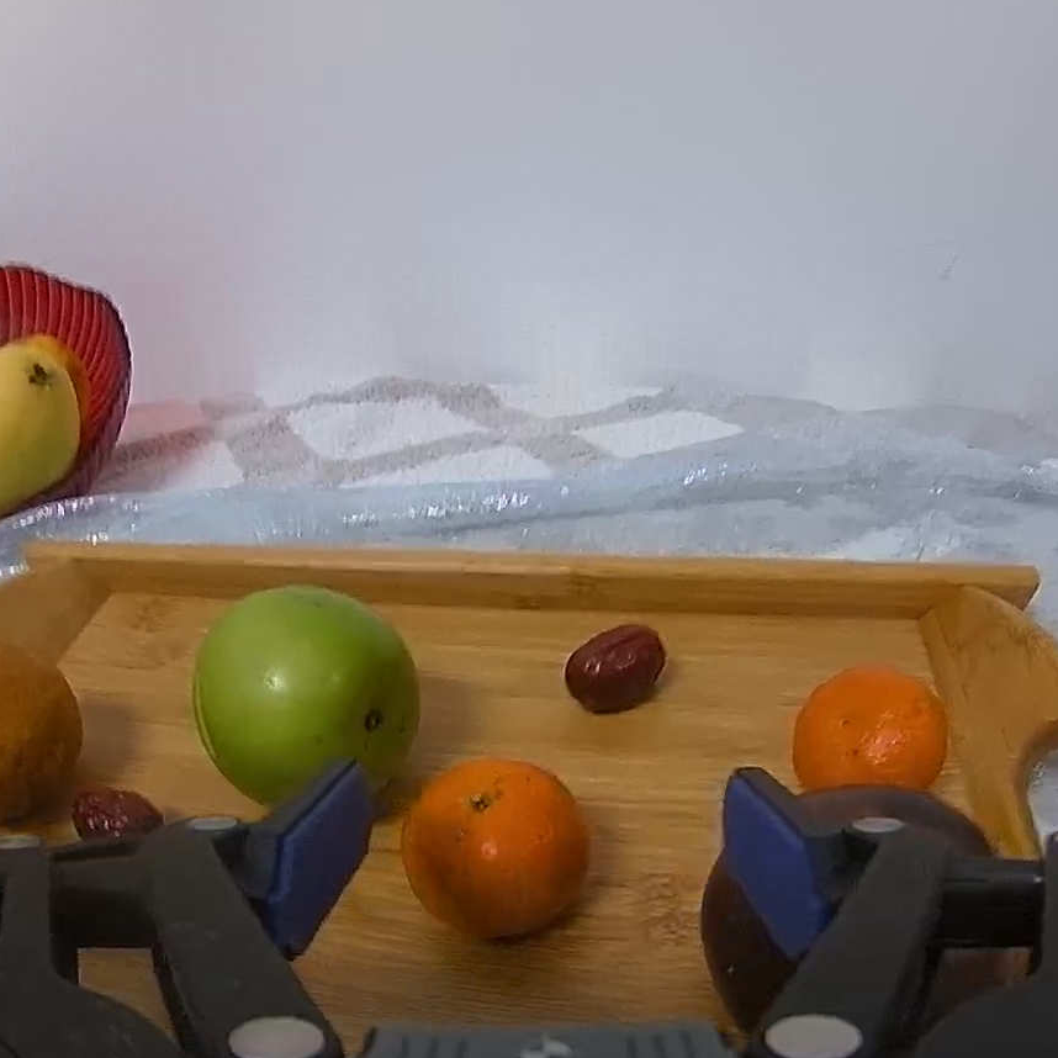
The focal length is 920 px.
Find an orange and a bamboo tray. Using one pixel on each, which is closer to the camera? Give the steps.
Orange: at (495, 835), depth ≈ 18.9 cm
Bamboo tray: at (487, 623), depth ≈ 30.8 cm
Comparison: 18.9 < 30.8
Closer: orange
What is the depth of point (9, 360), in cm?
36.8
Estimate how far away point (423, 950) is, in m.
0.201
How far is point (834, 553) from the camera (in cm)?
36.2
